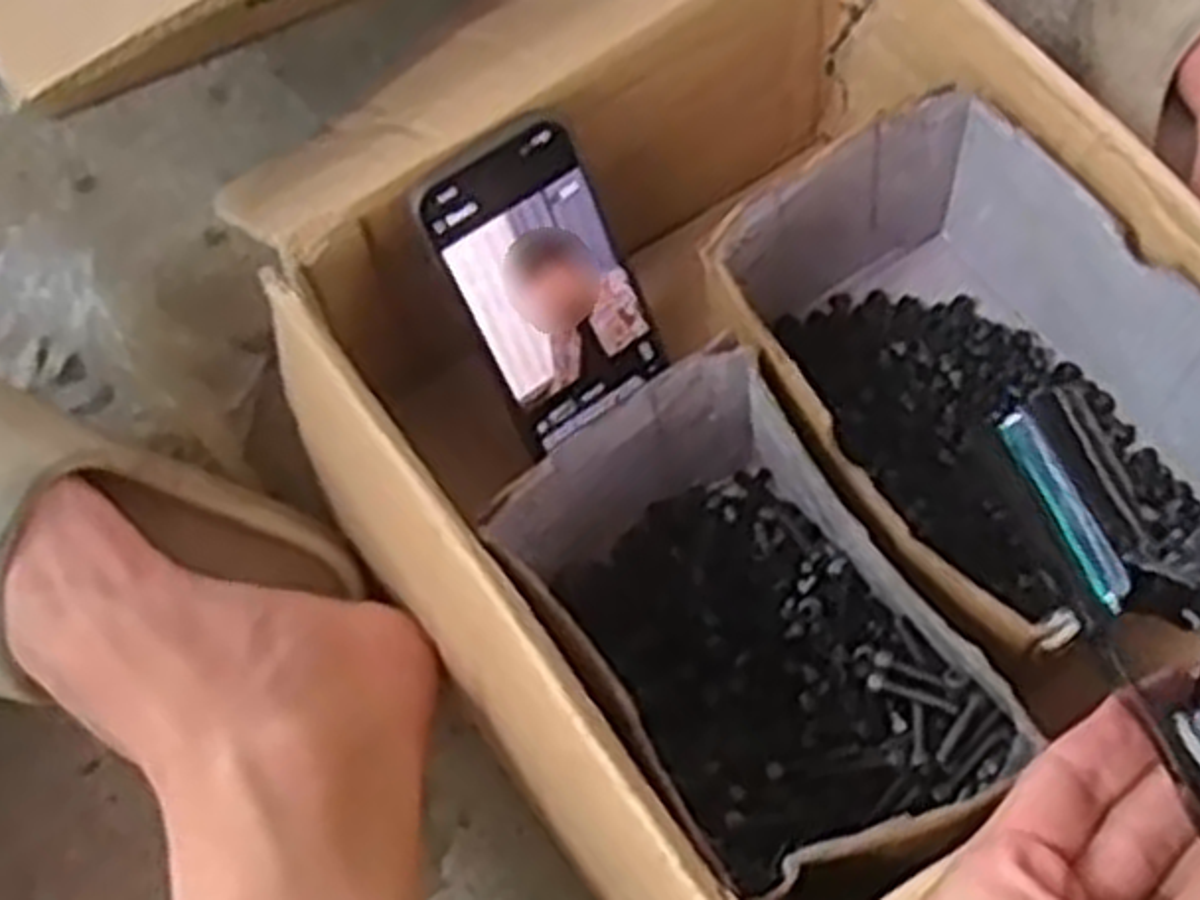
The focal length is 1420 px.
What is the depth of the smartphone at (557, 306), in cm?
57.3
